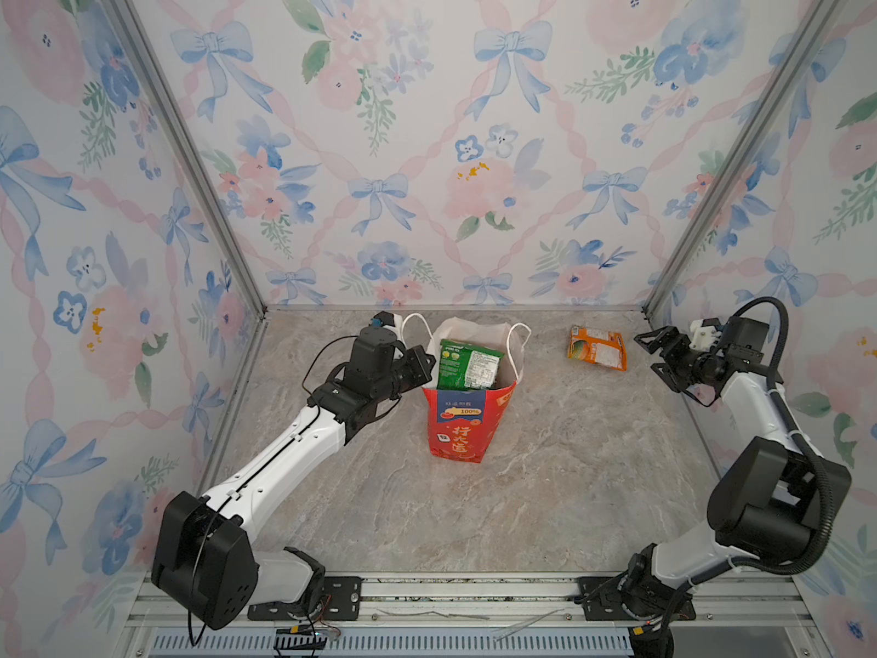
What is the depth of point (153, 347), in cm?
79.1
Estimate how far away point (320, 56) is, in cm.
78.1
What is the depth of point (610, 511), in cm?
86.0
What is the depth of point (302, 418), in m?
0.539
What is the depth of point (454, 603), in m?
0.756
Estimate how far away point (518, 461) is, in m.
0.930
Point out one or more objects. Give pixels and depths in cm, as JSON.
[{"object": "aluminium base rail", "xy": [405, 615], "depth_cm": 74.0}]
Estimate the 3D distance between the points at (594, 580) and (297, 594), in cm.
53.4
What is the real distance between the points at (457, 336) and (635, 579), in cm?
53.8
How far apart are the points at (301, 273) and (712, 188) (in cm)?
106.7
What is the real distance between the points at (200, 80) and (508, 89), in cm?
61.1
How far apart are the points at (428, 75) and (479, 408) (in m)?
0.661
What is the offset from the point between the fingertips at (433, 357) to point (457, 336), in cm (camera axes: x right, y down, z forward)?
5.3, -4.3, 7.9
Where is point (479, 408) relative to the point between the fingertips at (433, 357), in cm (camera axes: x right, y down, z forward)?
8.8, 9.5, -2.8
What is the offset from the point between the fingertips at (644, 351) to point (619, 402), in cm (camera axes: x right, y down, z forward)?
1.0, 13.0, 14.2
